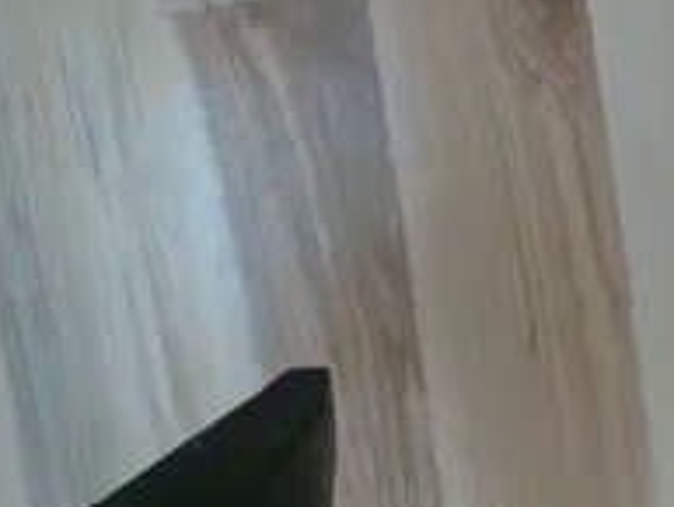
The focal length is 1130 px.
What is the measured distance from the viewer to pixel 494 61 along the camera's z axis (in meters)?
0.224

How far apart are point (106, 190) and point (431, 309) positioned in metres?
0.071

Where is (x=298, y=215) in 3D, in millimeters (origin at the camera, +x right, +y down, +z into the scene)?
(-7, -8, 233)

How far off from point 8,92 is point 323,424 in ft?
0.532

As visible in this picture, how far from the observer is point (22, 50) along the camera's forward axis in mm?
239

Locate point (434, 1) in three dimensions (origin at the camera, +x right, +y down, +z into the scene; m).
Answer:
(0.020, -0.050, 0.225)

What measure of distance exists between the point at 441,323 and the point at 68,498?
87mm

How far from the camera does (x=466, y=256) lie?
8.98 inches

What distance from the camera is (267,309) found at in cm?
23.5

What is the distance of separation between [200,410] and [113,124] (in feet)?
0.203

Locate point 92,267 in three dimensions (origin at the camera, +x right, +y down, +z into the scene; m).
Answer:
(-0.050, 0.003, 0.240)

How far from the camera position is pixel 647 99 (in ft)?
0.722

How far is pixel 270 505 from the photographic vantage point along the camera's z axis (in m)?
0.082

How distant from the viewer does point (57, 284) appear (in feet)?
0.793

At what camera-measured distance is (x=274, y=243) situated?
234 mm

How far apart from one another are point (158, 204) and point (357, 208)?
0.041 meters

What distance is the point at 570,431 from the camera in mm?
228
